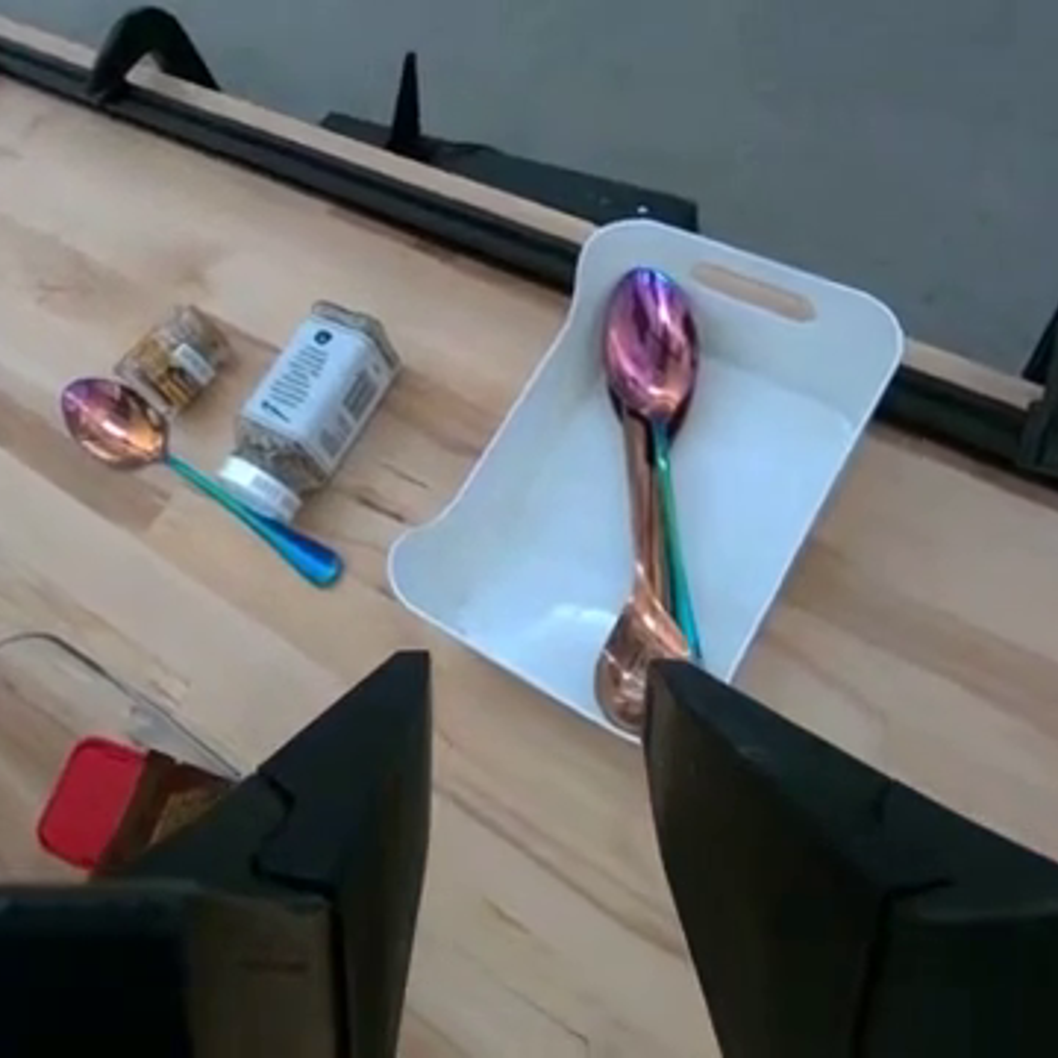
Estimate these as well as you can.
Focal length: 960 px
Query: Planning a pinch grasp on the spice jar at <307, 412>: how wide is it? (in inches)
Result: Close to 2.1 inches.
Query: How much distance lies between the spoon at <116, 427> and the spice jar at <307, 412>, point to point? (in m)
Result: They're about 0.125 meters apart.
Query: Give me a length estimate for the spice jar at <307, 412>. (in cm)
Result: That's around 11.3 centimeters.
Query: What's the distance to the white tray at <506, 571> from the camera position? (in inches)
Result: Roughly 17.6 inches from the viewpoint.
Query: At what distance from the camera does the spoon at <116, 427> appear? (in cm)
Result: Estimated at 51.9 centimeters.
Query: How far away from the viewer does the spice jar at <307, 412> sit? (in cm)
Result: Close to 46.5 centimeters.
